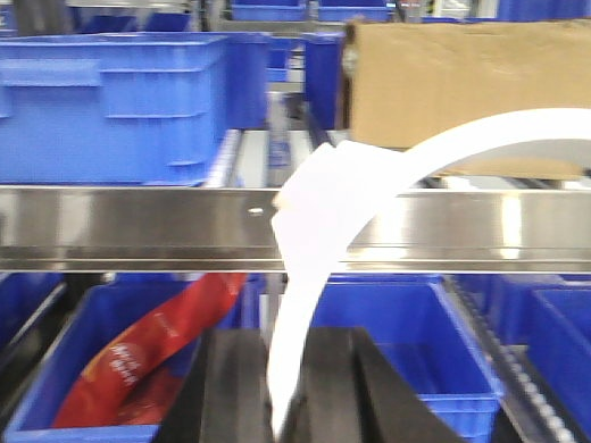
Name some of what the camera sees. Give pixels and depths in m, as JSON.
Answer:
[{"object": "white curved strip", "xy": [317, 224], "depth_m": 0.114}, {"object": "cardboard box", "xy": [476, 89], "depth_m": 0.712}]

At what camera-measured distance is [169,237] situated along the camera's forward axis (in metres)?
0.616

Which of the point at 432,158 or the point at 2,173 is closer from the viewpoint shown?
the point at 432,158

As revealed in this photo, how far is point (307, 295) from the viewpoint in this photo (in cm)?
10.6

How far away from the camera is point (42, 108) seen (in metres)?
0.624

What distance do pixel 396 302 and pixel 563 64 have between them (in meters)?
1.292

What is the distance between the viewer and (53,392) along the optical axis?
1.201m

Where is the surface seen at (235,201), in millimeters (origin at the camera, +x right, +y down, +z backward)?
(-63, -21, -608)

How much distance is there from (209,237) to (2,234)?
21.7 cm

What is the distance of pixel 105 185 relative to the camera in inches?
27.04

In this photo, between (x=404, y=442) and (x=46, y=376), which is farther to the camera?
(x=46, y=376)

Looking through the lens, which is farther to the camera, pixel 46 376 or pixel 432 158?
pixel 46 376

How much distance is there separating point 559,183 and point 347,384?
2.471 feet

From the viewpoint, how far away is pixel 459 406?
45.51 inches

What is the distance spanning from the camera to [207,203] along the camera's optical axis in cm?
60.6

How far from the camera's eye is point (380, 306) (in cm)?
197.3

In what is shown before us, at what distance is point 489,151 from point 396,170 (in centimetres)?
1.8

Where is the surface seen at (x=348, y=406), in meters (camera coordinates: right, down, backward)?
(0.008, 0.030, -0.094)
